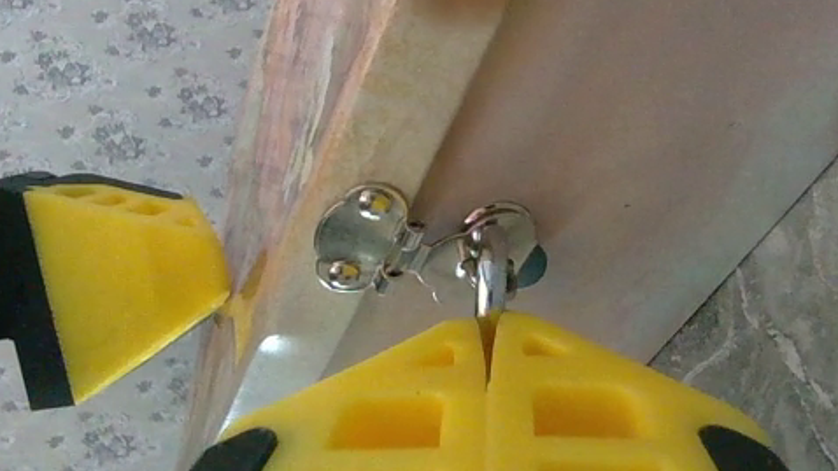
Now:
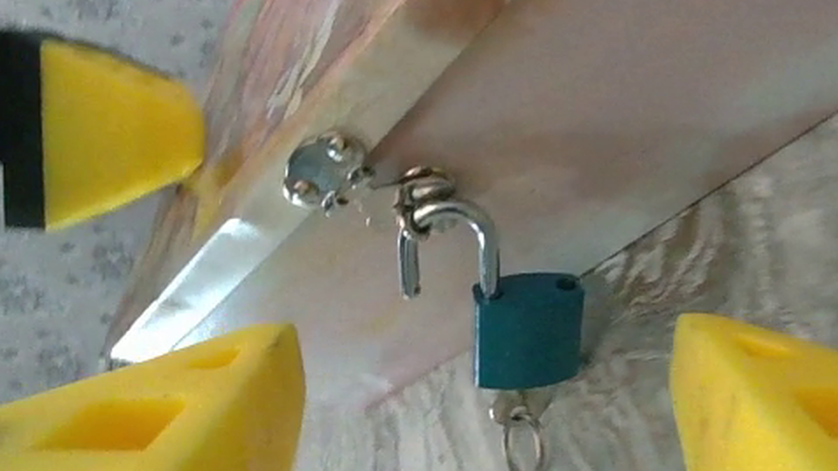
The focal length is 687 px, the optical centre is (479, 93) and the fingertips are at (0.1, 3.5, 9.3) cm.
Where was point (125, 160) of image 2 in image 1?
[143, 306]
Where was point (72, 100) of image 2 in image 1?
[71, 249]
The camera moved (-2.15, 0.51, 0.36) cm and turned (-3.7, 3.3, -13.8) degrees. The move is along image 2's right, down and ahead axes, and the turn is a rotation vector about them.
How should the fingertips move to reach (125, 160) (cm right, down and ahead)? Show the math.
Same point in image 1: (143, 306)
Lens distortion: small
Without the rotation = (143, 306) rotated by (3.7, -3.3, 13.8) degrees = (61, 173)
Shift in x = 61 - 125 = -64 px
Pixels from centre = 61 - 479 = -418 px
Depth = (focal length × move right - pixels from centre × move ahead) / shift = (687 × (-2.15) - (-418) × 0.36) / (-64) = (-1477.05 - (-150.48)) / (-64) = -1326.57 / (-64) = 20.7 cm
Right of the camera = (x - centre x) × depth / focal length = (125 - 479) × 20.7 / 687 = -10.7 cm
Down from the camera = (y - centre y) × depth / focal length = (160 - 93) × 20.7 / 687 = 2.0 cm
Offset = (right, down, depth) - fingertips = (-10.7, 2.0, 20.7) - (0.1, 3.5, 9.3) = (-10.8, -1.5, 11.4) cm
Between the fingers? no
